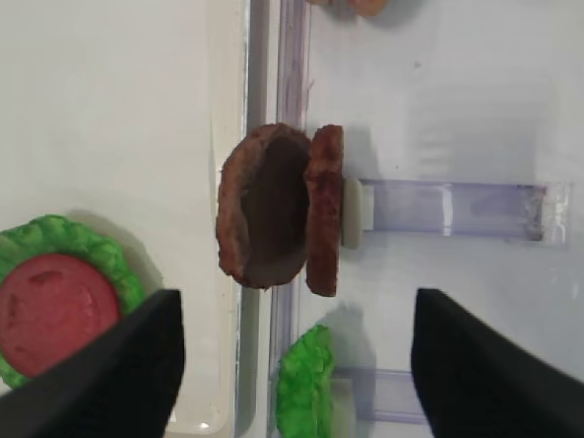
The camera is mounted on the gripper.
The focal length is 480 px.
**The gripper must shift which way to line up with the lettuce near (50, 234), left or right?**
left

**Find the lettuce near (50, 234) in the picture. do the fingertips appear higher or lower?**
lower

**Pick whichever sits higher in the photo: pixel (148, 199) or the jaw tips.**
pixel (148, 199)

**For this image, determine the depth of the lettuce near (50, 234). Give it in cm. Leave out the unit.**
30.6

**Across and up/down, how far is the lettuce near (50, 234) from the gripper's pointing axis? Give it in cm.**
left by 15.5, down by 5.2

